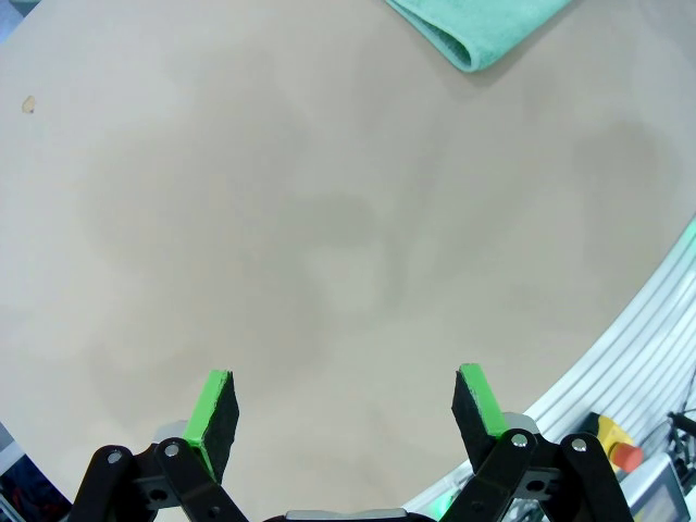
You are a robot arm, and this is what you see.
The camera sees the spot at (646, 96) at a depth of 11.5 in.
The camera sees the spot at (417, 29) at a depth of 10.6 in.
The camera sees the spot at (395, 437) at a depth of 12.0 in.
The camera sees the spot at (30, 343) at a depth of 10.6 in.
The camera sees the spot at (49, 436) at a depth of 10.9 in.
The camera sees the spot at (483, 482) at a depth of 3.0 in.
